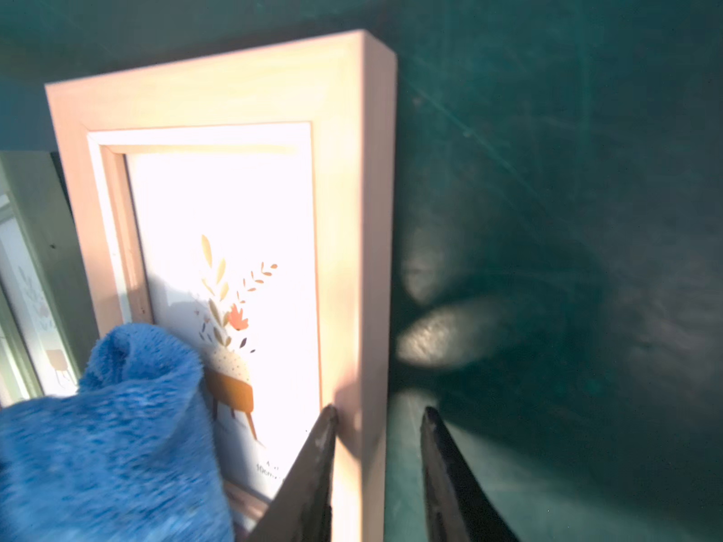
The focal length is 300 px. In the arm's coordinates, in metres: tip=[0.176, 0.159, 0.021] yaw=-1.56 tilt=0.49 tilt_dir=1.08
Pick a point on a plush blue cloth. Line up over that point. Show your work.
Plush blue cloth: pixel (93, 465)
Going straight down, the gripper lands at: (372, 435)
Error right in the picture ~ -0.075 m
Error up in the picture ~ -0.006 m
Picture right, in the arm's axes = (cos(yaw), sin(yaw)) = (cos(-1.56), sin(-1.56)) = (0.011, -1.000)
Picture up, in the arm's axes = (-sin(yaw), cos(yaw)) = (1.000, 0.011)
Move = error right * picture right + error up * picture up = -0.075 * (0.011, -1.000) + (-0.006) * (1.000, 0.011) = (-0.007, 0.075) m
Target = tip + move = (0.176, 0.159) + (-0.007, 0.075) = (0.169, 0.234) m
Length of the move = sqrt((-0.007)**2 + 0.075**2) = 0.075 m
Already lined up (within 0.02 m)? 0.075 >= 0.02, so no
